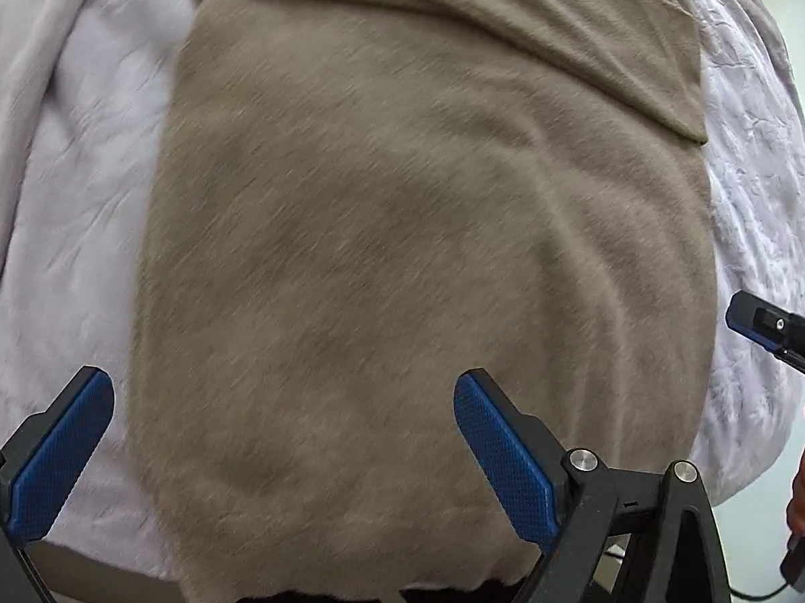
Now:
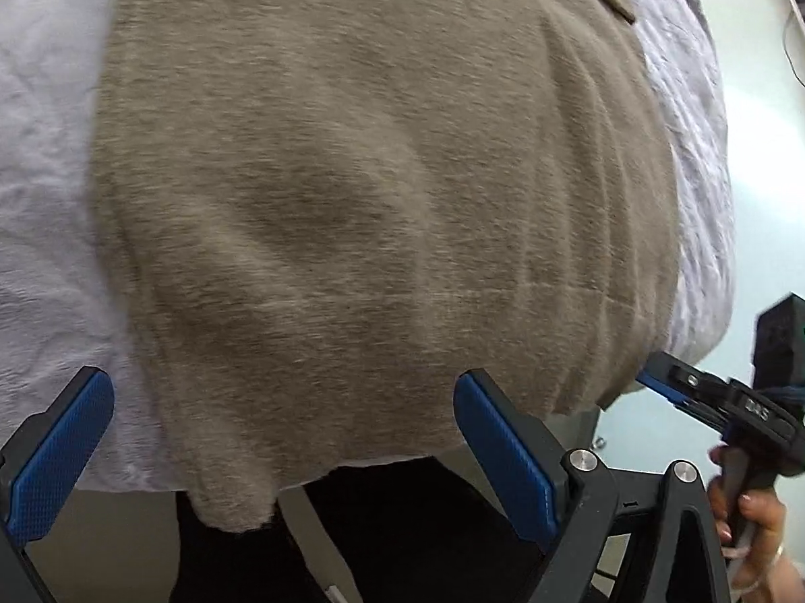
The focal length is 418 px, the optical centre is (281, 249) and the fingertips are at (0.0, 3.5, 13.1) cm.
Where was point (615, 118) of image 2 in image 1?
[637, 310]
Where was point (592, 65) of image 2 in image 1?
[621, 253]
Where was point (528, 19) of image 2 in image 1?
[522, 254]
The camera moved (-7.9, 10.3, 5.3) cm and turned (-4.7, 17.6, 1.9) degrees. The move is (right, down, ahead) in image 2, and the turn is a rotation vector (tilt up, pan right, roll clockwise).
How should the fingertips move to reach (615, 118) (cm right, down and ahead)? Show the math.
Match in image 1: (637, 310)
Lens distortion: too large to triangulate
Depth ≈ 17.6 cm
Right of the camera ≈ 19.4 cm
Down from the camera ≈ -7.6 cm
From the fingertips = (right, down, depth) − fingertips = (19.4, -7.6, 17.6) − (0.0, 3.5, 13.1) = (19.4, -11.1, 4.5) cm
Between the fingers? no
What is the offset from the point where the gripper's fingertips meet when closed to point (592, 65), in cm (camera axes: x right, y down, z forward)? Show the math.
Match in image 1: (621, 253)
Lens distortion: too large to triangulate
Depth ≈ 17.1 cm
Right of the camera ≈ 17.7 cm
Down from the camera ≈ -10.5 cm
From the fingertips = (right, down, depth) − fingertips = (17.7, -10.5, 17.1) − (0.0, 3.5, 13.1) = (17.7, -14.0, 4.0) cm
Between the fingers? no
